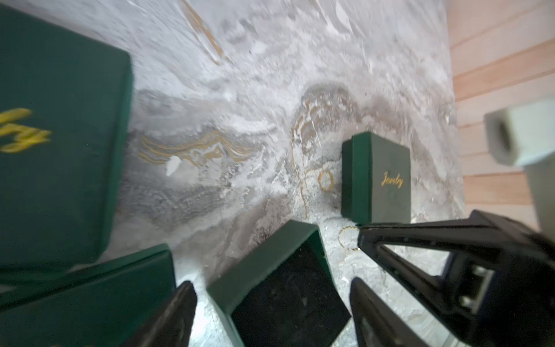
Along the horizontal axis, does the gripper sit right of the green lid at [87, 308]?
yes

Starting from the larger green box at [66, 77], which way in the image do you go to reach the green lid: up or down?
down

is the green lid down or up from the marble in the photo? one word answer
down

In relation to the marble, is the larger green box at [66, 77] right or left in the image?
left

